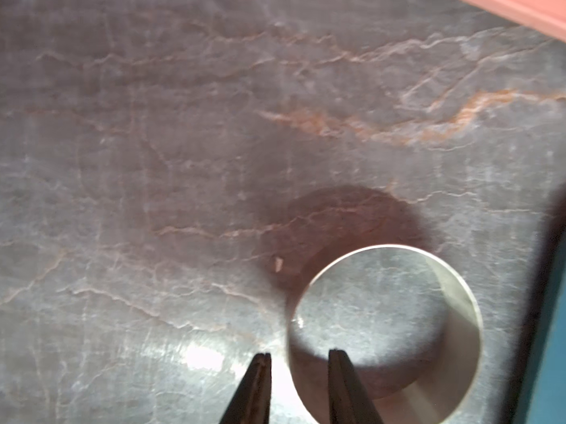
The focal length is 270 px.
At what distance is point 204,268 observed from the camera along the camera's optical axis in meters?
0.131

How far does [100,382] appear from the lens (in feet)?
0.448

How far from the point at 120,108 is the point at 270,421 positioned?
0.157m

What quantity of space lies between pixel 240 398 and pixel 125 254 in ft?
0.295

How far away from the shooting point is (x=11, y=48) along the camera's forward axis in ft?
0.415

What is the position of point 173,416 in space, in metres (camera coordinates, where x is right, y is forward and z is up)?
(-0.053, 0.137, -0.094)

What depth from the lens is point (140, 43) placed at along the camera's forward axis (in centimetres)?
12.5

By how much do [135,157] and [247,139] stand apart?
0.169 ft

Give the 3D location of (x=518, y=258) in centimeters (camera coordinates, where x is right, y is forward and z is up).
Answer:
(11.8, 12.8, -2.2)

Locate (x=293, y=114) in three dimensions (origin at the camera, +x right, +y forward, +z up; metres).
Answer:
(0.005, 0.126, 0.042)

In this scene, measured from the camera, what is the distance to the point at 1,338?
136mm

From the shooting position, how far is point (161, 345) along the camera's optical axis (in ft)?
0.441

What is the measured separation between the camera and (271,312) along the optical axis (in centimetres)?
13.1

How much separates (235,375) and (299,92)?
0.131m

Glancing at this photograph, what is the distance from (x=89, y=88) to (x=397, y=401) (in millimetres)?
198

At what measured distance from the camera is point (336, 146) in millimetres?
127

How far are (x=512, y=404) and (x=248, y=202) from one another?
0.167m

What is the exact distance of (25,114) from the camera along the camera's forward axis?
12.8cm
